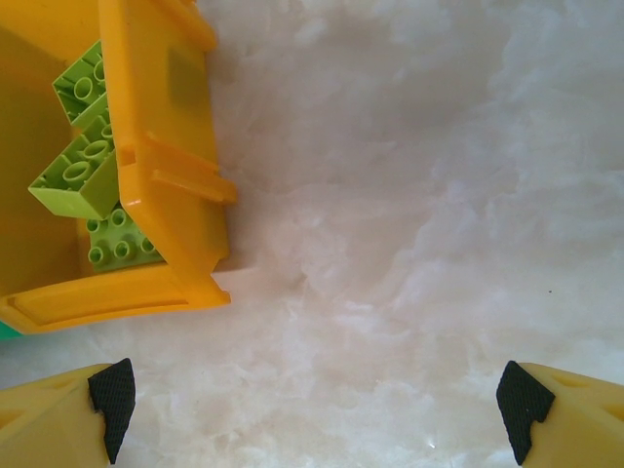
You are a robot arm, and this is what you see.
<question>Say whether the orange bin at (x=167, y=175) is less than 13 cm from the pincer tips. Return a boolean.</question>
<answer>True</answer>
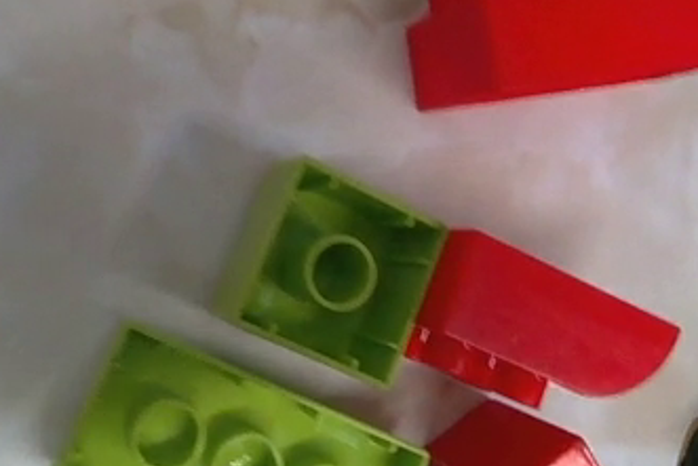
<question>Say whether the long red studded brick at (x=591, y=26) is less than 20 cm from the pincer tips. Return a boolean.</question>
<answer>True</answer>
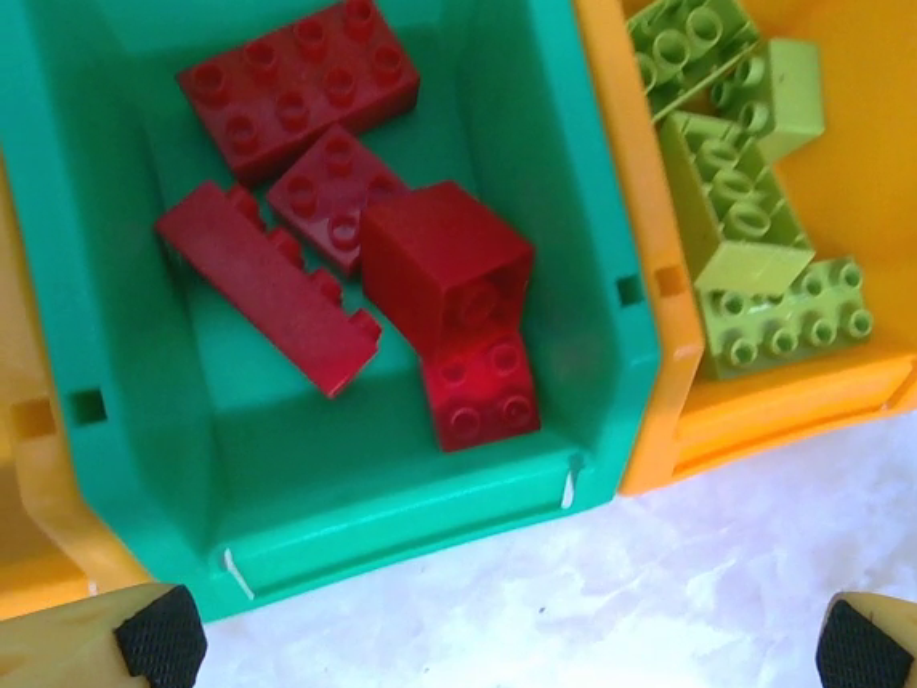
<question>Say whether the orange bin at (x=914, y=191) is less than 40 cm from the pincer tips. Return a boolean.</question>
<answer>True</answer>
